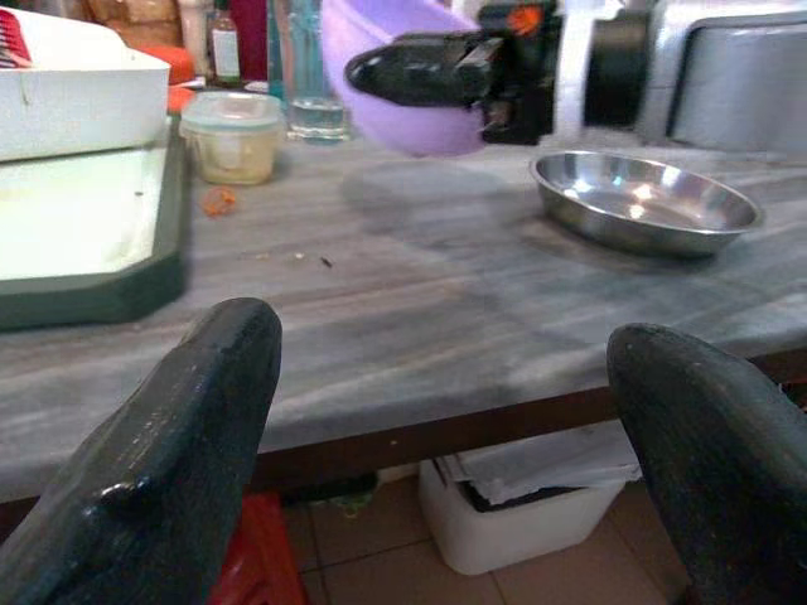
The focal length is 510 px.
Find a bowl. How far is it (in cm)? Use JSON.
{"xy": [643, 207], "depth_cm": 36.4}
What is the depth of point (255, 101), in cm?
35.9
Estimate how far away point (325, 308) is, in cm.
22.9
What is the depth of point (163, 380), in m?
0.067
